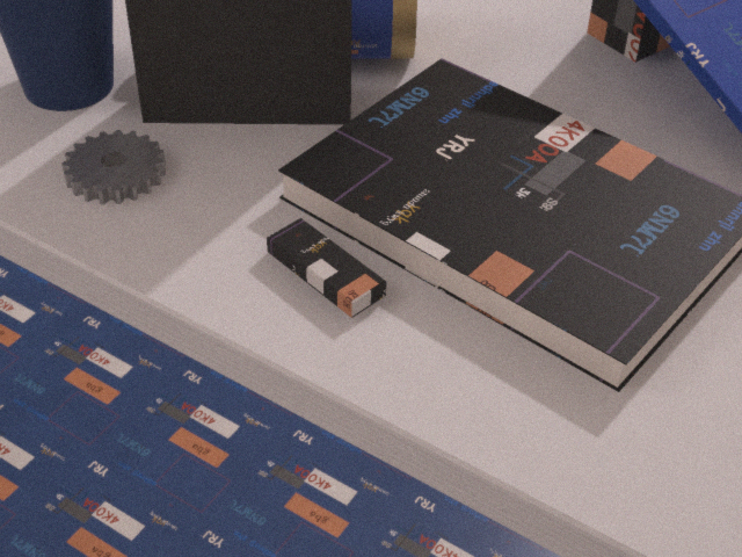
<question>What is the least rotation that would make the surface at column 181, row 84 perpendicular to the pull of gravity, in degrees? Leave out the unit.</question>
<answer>90</answer>
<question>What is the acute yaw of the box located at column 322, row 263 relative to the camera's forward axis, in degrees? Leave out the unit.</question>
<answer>44</answer>
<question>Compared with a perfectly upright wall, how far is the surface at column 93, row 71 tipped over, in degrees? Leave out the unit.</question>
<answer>7</answer>
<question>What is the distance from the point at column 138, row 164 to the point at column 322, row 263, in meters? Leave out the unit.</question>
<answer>0.137</answer>
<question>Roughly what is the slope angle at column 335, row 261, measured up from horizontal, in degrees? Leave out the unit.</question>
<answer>0</answer>
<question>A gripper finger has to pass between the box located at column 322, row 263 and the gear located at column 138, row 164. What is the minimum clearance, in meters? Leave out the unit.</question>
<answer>0.085</answer>
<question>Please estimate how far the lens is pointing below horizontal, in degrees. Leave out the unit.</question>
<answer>44</answer>
